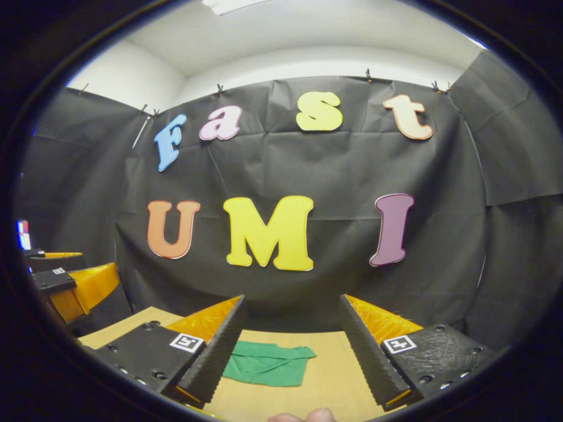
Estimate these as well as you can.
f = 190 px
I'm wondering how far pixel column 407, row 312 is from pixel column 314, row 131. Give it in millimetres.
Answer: Around 988mm.
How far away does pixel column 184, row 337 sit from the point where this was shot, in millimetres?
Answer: 63mm from the camera.
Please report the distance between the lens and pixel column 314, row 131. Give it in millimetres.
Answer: The camera is 745mm from pixel column 314, row 131.
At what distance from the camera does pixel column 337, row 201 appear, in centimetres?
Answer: Close to 66.9cm.
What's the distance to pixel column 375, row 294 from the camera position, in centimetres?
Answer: Depth: 61.7cm.
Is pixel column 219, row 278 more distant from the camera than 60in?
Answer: nope
